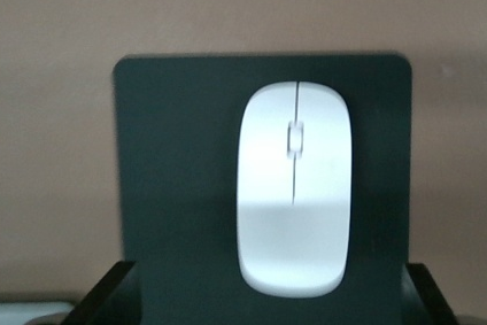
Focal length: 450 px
The gap between the jaw tips and the mouse at pixel (295, 188) is about seven centimetres.
